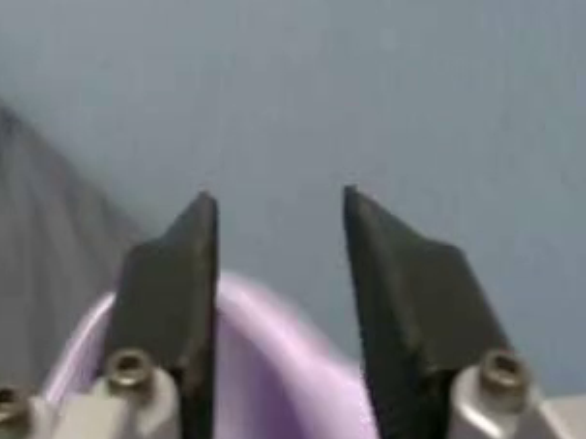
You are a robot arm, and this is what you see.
Out of pixel <190, 175> and pixel <534, 323>, which is closer in? Answer in a sentence.

Comparing pixel <190, 175> and pixel <534, 323>, the smaller distance from the camera belongs to pixel <534, 323>.

